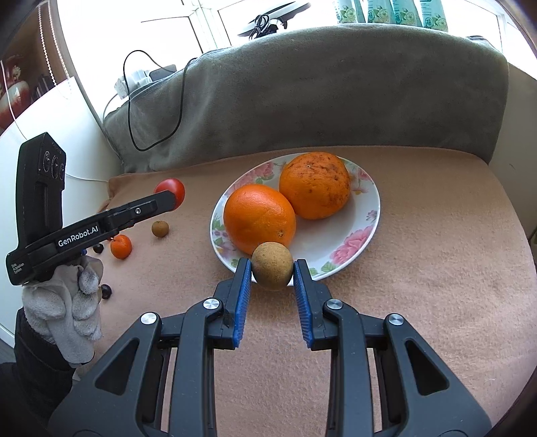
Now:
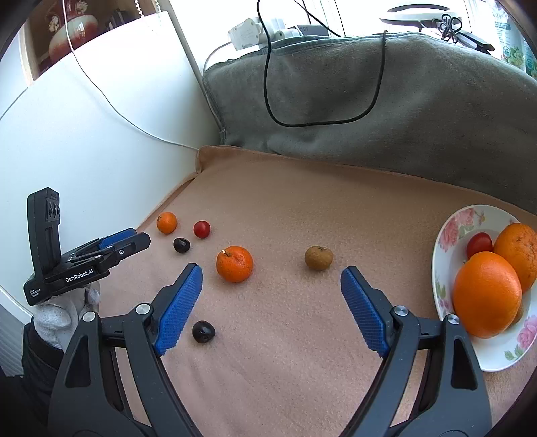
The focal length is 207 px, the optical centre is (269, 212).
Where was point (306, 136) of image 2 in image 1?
[164, 152]
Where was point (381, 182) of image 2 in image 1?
[212, 169]
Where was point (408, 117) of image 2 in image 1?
[205, 117]
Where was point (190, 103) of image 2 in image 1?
[97, 147]
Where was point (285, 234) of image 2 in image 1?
[150, 222]
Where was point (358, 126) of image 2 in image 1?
[184, 135]
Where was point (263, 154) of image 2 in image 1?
[147, 173]
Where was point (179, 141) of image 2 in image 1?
[94, 177]
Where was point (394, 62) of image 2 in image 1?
[192, 83]
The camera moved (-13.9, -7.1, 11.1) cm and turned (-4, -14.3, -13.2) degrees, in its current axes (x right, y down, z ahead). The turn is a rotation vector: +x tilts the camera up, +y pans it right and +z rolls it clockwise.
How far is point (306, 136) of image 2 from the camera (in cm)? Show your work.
Same point in image 1: (164, 152)
Lens distortion: too large to triangulate
Depth by eye ≈ 29.6 cm
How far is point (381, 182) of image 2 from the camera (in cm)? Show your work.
Same point in image 1: (212, 169)
Lens distortion: too large to triangulate
Depth by eye ≈ 24.5 cm
